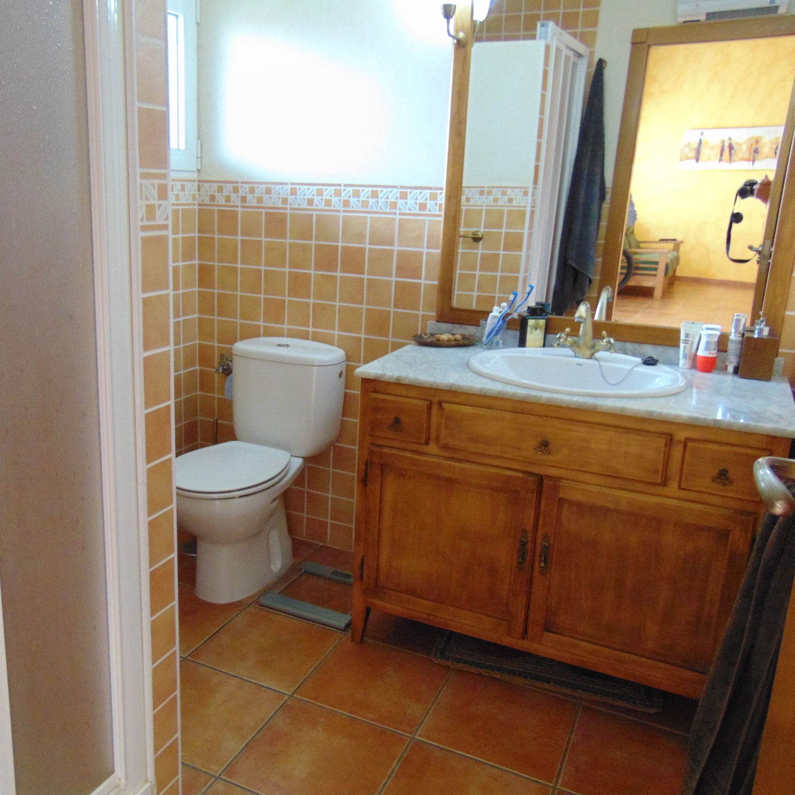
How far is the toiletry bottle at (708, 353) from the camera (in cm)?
210.5
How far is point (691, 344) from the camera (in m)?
2.104
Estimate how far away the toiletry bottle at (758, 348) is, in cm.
203.3
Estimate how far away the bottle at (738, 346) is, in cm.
206.7
